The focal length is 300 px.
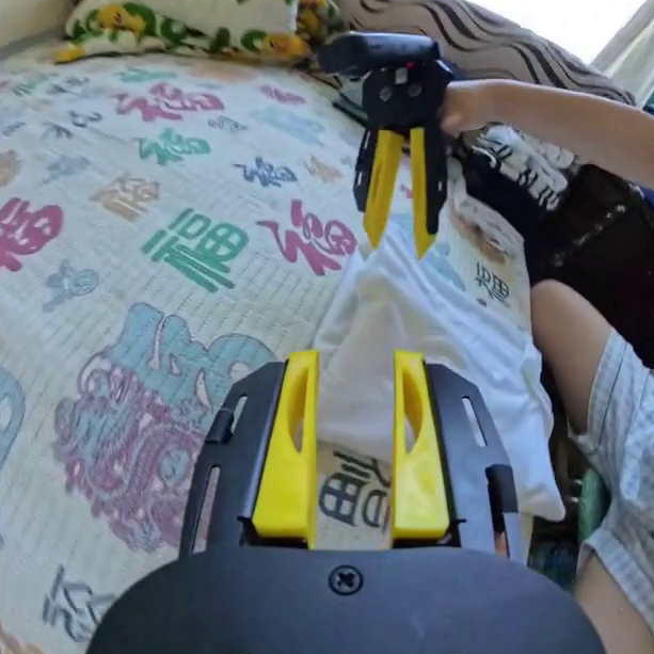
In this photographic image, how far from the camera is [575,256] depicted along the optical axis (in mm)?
755

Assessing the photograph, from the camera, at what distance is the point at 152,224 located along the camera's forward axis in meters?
0.318

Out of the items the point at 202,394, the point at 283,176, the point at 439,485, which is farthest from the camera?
the point at 283,176

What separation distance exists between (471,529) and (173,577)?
0.213 ft

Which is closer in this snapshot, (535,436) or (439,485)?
(439,485)

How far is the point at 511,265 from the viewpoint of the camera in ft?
2.114

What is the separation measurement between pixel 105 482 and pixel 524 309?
0.741 m

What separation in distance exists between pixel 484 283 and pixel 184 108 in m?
0.712

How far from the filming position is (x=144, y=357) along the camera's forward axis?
243mm

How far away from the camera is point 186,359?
0.258 meters

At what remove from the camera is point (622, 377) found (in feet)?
1.422

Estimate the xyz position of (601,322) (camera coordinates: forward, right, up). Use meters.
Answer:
(0.513, 0.632, 0.021)

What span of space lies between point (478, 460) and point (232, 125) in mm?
654

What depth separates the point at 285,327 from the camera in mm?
315

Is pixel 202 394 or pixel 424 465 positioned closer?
pixel 424 465

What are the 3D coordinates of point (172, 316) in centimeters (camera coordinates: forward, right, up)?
(27.3, -15.1, 1.2)

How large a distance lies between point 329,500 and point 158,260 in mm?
299

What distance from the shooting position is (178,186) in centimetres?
36.5

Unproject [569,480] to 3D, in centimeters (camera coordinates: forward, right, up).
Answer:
(44.4, 50.3, -31.8)

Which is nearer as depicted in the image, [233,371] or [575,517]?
[233,371]

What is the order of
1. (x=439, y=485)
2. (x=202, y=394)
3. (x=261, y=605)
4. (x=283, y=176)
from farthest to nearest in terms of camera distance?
(x=283, y=176), (x=202, y=394), (x=439, y=485), (x=261, y=605)

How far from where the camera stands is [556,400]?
572 mm

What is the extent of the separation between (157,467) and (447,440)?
225 mm
